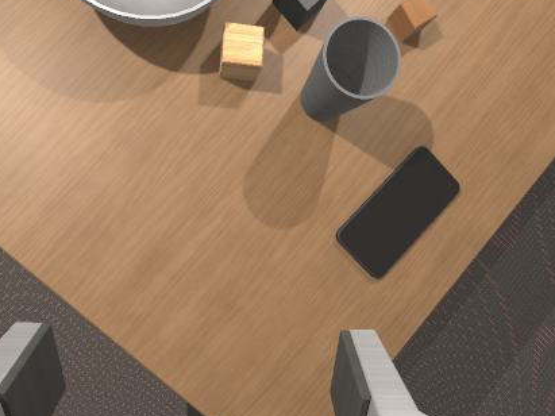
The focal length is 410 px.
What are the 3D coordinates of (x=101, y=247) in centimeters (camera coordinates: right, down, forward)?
(-18.3, 4.2, 41.0)

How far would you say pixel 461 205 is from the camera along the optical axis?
50.7 cm

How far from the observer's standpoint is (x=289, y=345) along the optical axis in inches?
17.58

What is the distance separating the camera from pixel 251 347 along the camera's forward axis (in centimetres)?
43.7

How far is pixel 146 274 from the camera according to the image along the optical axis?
0.418 meters

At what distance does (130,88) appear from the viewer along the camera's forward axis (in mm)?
430

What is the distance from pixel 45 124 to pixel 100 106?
0.058 m

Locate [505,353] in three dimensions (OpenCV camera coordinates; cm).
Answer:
(68.5, 44.3, 124.7)

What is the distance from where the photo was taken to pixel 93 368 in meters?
0.981

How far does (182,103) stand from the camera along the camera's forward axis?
0.441 m

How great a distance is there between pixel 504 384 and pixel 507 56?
3.552 ft

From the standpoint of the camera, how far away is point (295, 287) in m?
0.453

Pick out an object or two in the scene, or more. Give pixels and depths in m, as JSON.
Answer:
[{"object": "phone", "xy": [397, 212], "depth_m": 0.479}, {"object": "block", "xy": [412, 16], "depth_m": 0.474}, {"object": "cup", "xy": [354, 66], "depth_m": 0.438}, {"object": "cube", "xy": [241, 52], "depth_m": 0.418}]
